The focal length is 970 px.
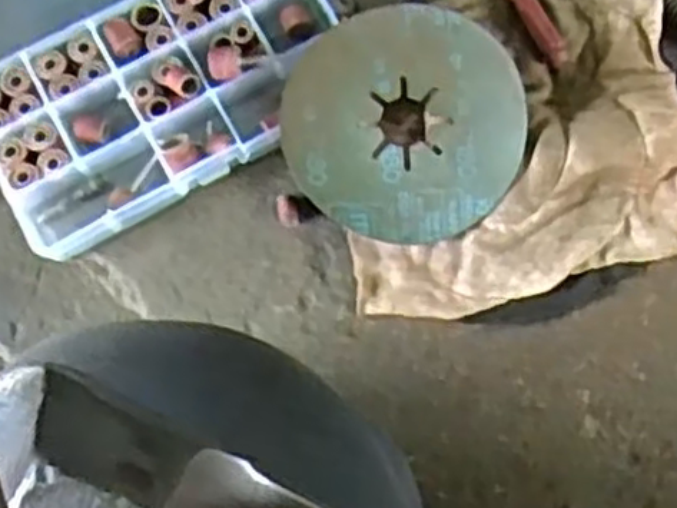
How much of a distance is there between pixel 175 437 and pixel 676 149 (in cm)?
32.4

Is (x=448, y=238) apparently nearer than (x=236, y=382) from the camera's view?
No

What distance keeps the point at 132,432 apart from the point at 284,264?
28.8 cm

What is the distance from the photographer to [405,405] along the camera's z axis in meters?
0.436

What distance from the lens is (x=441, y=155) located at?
1.471 ft

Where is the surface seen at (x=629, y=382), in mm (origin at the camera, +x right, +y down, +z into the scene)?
(130, 58, 427)

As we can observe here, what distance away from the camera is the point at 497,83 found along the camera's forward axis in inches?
17.35

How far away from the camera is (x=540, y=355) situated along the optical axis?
1.424 ft

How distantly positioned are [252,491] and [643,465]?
0.910 feet

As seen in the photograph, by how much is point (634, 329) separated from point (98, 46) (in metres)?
0.284

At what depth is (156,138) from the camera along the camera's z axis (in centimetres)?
46.3

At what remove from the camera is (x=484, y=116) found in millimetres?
443

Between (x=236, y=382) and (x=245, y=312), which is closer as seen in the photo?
(x=236, y=382)

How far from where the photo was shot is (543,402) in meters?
0.429

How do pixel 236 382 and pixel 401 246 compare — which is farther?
pixel 401 246

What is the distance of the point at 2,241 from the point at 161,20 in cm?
13.0

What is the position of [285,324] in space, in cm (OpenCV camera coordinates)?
(-2.4, 3.2, 45.1)

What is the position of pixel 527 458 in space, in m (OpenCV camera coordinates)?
(0.083, 0.090, 0.424)

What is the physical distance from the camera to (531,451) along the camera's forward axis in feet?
1.393

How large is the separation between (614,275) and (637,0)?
0.445 feet

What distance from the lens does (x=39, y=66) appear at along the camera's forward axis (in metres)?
0.479
